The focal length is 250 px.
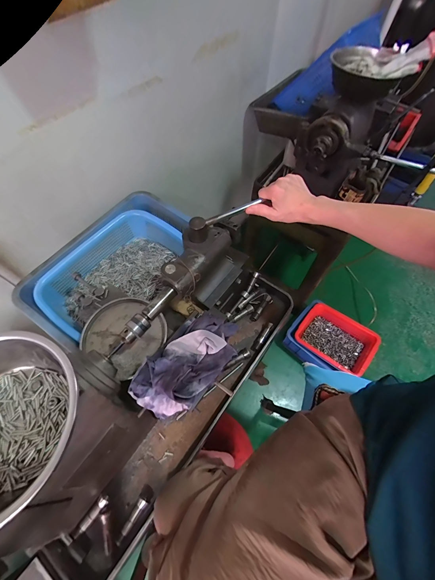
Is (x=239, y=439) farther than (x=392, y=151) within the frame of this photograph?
No

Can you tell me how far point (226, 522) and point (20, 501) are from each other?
0.741 feet

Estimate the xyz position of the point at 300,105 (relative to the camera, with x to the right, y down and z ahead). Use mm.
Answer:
(312, -696, 953)

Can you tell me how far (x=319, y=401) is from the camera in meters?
0.520

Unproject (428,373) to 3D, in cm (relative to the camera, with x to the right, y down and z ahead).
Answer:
(104.9, 41.4, 125.1)

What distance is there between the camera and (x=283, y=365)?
50.40 inches

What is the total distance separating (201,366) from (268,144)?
123.1cm

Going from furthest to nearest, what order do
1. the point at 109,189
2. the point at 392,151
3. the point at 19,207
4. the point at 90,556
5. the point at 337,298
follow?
the point at 337,298, the point at 392,151, the point at 109,189, the point at 19,207, the point at 90,556

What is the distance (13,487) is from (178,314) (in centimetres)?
33.0

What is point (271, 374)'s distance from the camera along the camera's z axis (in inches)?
49.73

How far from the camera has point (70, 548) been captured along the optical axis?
443 mm

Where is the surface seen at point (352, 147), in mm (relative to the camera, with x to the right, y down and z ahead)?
(344, -362, 643)

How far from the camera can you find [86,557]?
0.444m

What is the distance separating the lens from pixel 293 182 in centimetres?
43.7

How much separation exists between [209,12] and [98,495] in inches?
45.13

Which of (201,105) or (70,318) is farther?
(201,105)

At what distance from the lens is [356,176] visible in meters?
0.766

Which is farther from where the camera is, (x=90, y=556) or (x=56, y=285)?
(x=56, y=285)

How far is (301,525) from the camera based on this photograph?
0.300m

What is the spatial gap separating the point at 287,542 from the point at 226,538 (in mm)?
69

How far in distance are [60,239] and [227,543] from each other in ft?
2.408

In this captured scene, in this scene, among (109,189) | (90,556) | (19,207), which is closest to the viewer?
(90,556)

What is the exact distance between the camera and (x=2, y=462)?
27.3 centimetres
